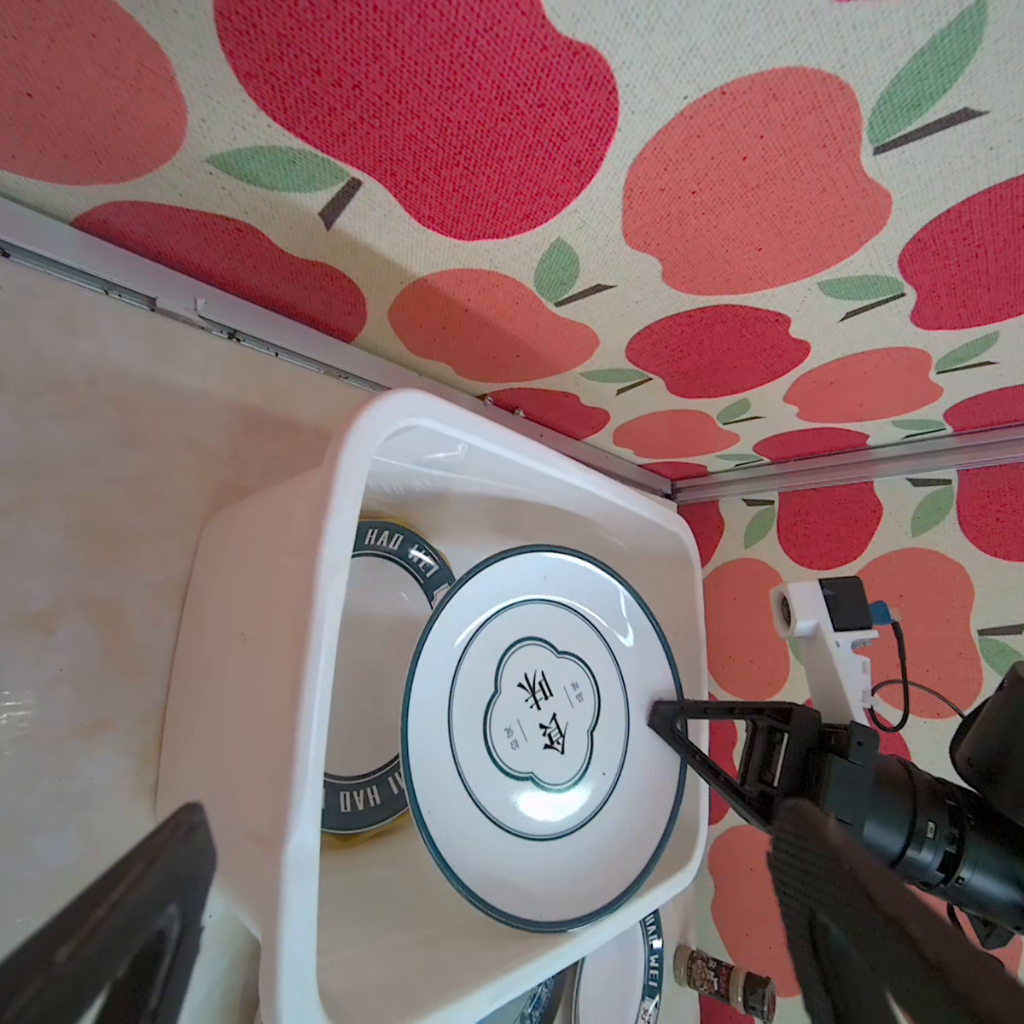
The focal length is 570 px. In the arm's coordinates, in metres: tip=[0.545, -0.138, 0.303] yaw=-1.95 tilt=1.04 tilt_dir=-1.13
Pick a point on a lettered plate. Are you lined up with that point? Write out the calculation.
Lettered plate: at (544, 776)
Going straight down, the gripper lands at: (49, 702)
Error right in the picture ≈ 0.179 m
Error up in the picture ≈ -0.038 m
Picture right, in the arm's axes = (cos(yaw), sin(yaw)) = (cos(-1.95), sin(-1.95)) = (-0.370, -0.929)
Picture up, in the arm's axes = (-sin(yaw), cos(yaw)) = (0.929, -0.370)
Move = error right × picture right + error up × picture up = 0.179 × (-0.370, -0.929) + (-0.038) × (0.929, -0.370) = (-0.102, -0.152) m
Target = tip + move = (0.545, -0.138) + (-0.102, -0.152) = (0.443, -0.290) m
Length of the move = √((-0.102)² + (-0.152)²) = 0.183 m
Lined up (within 0.02 m)? 0.183 ≥ 0.02, so no
